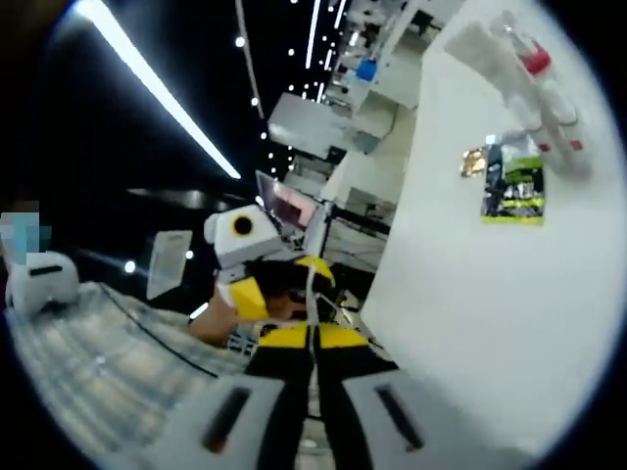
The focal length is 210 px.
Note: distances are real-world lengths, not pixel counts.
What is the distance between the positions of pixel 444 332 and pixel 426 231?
217mm

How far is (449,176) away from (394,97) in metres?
2.68

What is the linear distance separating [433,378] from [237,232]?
0.34m

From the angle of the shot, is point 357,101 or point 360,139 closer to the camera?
point 357,101

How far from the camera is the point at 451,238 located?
300 mm

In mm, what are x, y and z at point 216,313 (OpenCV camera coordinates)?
(-155, 128, 281)

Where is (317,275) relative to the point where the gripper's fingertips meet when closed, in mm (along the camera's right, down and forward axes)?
(-8, -22, 30)

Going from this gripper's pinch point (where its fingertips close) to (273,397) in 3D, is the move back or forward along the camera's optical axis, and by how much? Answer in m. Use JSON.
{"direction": "back", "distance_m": 0.079}

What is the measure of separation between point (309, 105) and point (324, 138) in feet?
3.07

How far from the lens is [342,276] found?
1.78 m

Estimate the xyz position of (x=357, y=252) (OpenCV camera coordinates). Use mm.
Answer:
(388, 170, 1830)

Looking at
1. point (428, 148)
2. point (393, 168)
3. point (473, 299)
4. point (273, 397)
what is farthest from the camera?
point (393, 168)

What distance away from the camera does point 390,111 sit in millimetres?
2960

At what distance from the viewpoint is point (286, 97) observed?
13.216 ft

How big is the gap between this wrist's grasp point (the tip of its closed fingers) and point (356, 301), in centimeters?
182.0

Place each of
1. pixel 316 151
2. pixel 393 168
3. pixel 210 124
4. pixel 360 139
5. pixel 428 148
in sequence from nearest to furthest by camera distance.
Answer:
1. pixel 428 148
2. pixel 393 168
3. pixel 210 124
4. pixel 360 139
5. pixel 316 151

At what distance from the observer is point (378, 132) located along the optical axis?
317.0cm

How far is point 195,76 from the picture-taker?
1742 millimetres

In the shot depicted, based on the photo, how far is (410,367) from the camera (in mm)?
263

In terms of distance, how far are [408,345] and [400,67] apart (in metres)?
2.65

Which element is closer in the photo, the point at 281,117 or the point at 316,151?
the point at 281,117

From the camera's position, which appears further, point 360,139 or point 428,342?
point 360,139

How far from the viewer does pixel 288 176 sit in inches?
217.56

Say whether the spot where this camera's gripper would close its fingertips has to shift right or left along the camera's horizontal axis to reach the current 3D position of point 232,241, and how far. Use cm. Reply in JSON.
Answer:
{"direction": "left", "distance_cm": 10.3}

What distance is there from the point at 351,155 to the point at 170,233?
2311 mm

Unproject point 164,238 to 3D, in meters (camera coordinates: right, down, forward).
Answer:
(-1.809, 0.061, 1.993)

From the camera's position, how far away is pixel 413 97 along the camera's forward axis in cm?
203.4
